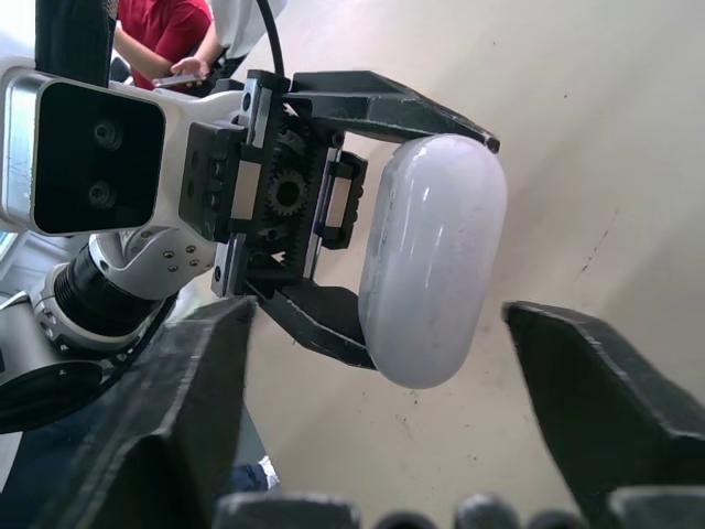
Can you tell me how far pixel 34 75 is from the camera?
0.368 feet

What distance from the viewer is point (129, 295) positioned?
252mm

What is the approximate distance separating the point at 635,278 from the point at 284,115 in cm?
13.7

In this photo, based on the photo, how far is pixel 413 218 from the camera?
86 millimetres

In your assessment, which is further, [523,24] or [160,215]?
[523,24]

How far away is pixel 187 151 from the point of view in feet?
0.498

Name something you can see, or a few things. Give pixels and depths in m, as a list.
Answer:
- case (432, 266): 0.086 m

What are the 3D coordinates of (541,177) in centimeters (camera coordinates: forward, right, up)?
(20.1, 8.8, 4.1)

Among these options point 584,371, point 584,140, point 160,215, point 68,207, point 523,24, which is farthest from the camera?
point 523,24

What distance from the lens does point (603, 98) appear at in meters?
0.198

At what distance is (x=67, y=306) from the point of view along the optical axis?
0.252 meters

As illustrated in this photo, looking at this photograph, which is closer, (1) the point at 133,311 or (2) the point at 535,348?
(2) the point at 535,348

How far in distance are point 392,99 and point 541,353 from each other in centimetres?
6.7

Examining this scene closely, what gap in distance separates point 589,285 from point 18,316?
30.8cm

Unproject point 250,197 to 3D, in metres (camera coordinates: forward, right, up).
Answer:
(0.141, -0.034, 0.022)

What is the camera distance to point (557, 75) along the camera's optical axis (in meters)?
0.223

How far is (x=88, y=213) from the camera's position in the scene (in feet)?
0.405

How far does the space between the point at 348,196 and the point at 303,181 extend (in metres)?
0.020
